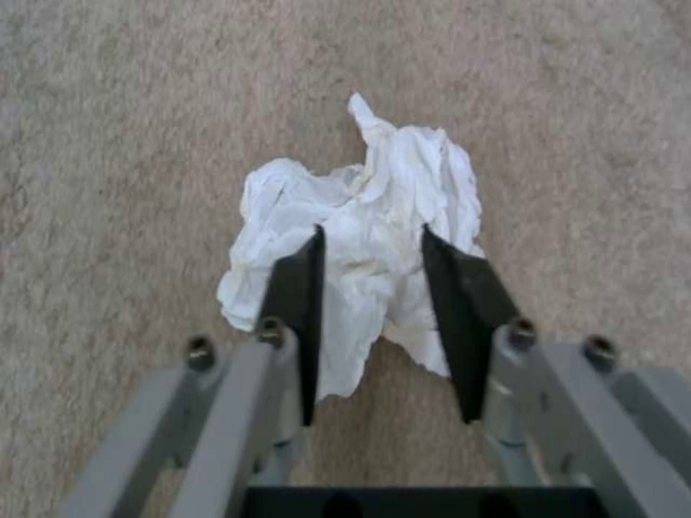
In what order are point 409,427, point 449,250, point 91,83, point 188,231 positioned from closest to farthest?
point 449,250 → point 409,427 → point 188,231 → point 91,83

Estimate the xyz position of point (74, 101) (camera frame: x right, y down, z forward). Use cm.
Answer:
(-15.3, -6.6, 19.6)

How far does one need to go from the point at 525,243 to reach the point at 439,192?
45 mm

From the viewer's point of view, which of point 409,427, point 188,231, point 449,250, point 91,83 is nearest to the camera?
point 449,250

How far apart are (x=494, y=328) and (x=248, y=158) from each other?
5.39 inches

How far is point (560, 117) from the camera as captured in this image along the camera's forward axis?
17.0 cm

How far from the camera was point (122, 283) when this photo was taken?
0.17m

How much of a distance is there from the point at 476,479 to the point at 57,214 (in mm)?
217

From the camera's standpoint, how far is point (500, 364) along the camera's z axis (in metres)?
0.08

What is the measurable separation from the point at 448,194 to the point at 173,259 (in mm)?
129

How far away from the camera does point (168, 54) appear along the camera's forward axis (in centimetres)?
20.0

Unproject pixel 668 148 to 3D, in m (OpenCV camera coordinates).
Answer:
(0.149, -0.038, 0.162)

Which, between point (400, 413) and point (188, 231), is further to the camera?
point (188, 231)

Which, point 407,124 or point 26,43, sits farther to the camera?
point 26,43

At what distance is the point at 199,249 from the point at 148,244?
0.085 feet

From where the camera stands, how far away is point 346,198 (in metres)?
0.15

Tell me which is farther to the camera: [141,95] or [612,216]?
[141,95]

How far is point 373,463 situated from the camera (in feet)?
0.45

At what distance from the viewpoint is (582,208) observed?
15.7 cm

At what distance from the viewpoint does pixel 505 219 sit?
159 mm

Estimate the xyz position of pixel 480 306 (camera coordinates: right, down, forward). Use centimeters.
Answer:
(3.3, 0.9, 8.7)

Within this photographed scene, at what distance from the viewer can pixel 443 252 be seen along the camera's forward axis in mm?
109

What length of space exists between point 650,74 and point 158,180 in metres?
0.25
